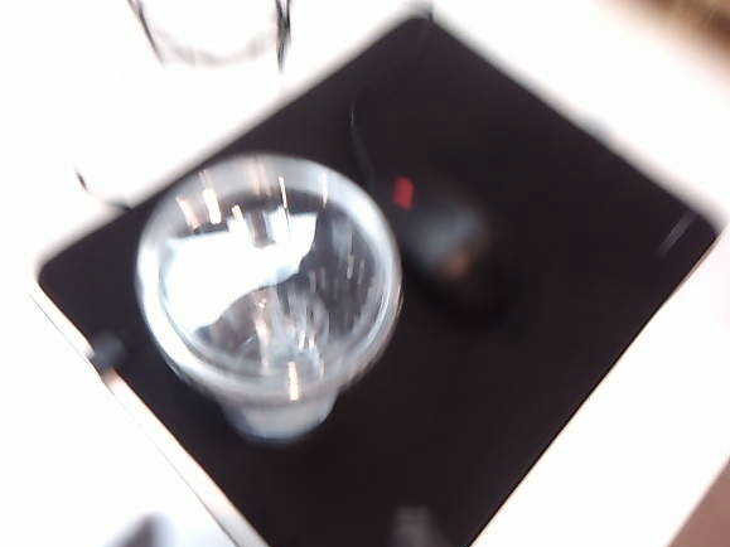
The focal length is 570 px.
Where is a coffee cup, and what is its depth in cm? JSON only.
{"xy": [266, 290], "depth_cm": 20.8}
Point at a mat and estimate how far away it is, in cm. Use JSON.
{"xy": [528, 380], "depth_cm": 33.7}
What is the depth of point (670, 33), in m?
0.489
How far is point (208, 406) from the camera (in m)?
0.313
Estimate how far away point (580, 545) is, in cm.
29.9
